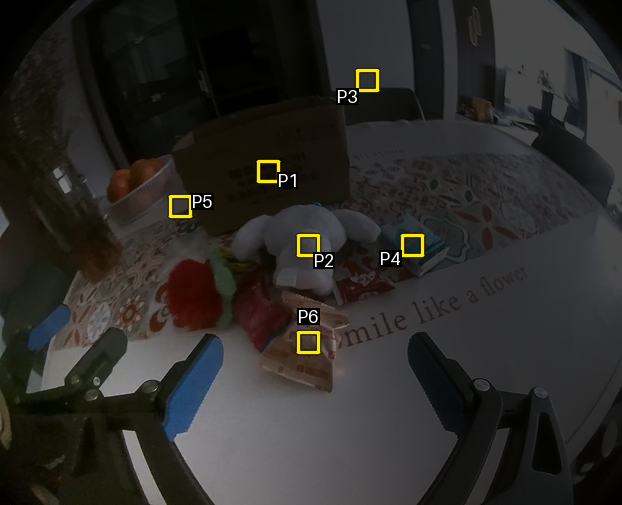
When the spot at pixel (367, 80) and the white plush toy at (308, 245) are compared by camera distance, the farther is the spot at pixel (367, 80).
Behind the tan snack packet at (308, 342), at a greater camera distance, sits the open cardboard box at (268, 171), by eleven centimetres.
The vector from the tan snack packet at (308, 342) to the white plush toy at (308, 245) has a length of eight centimetres.
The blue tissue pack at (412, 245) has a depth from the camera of twenty-five centimetres.
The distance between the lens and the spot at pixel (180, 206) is forty-six centimetres.
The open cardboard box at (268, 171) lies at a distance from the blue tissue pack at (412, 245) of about twenty centimetres.
